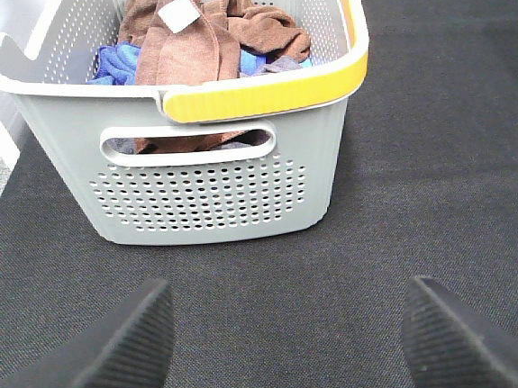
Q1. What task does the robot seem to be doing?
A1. It seems to be handling laundry, perhaps taking cloths out of a basket or putting them in.

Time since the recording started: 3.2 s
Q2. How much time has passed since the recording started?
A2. 3.2 seconds

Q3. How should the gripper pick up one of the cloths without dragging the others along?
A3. Pinch a loose fold near the top and lift it slowly straight up.

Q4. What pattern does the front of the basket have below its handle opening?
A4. It has rows of small round holes.

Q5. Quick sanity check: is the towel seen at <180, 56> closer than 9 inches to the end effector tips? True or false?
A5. False

